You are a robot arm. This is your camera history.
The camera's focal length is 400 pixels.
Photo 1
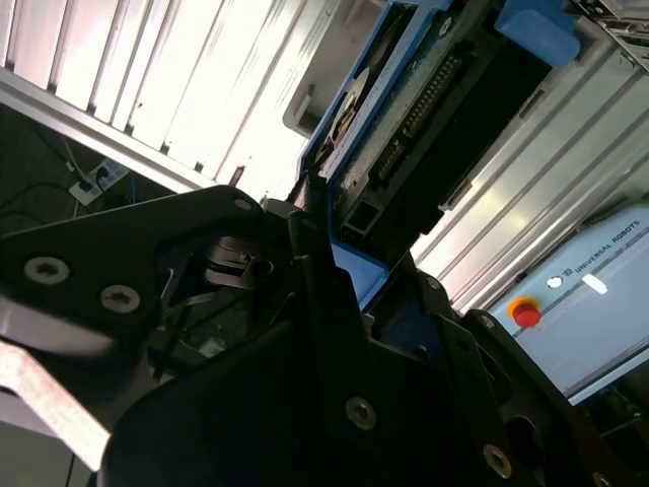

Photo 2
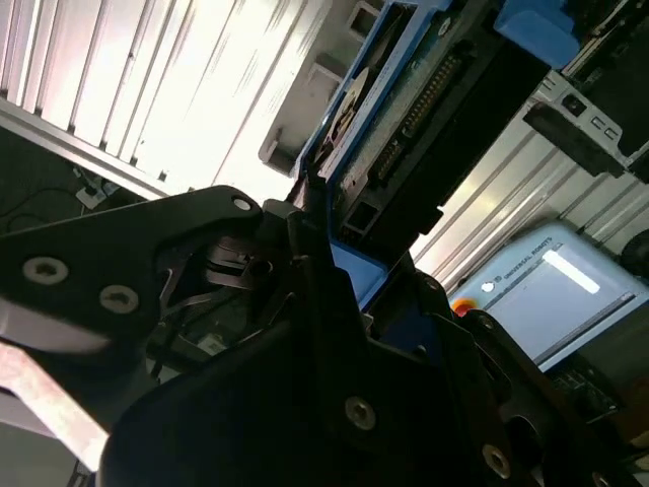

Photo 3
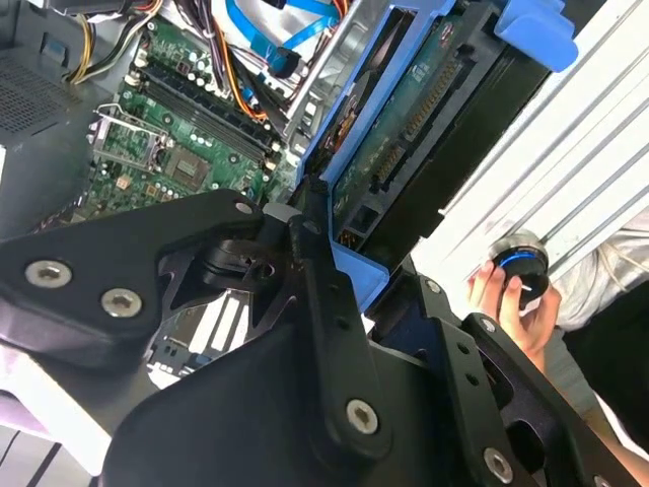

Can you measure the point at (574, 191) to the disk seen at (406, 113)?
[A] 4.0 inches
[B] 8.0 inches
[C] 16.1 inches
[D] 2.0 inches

[C]

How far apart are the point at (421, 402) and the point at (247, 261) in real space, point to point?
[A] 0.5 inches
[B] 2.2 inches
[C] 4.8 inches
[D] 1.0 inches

[B]

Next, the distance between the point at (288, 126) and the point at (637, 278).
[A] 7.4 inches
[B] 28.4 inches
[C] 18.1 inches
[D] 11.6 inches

[B]

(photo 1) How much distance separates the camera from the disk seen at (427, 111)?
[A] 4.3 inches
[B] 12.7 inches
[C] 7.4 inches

[A]

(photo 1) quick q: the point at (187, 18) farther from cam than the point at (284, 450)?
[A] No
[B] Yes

[B]

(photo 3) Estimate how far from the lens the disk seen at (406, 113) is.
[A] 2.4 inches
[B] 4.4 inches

[B]

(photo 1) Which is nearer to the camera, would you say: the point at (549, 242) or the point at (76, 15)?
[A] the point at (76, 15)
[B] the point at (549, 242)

[A]

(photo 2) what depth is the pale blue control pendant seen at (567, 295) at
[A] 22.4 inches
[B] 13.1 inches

[A]

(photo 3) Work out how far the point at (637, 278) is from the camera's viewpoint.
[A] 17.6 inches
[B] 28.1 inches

[B]

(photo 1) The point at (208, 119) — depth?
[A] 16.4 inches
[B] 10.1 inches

[A]

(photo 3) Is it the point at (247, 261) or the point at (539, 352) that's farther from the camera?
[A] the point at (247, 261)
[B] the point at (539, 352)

[B]

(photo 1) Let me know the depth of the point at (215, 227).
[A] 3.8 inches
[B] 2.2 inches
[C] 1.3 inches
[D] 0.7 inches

[A]

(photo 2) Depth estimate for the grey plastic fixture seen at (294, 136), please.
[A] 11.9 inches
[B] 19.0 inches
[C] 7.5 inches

[B]

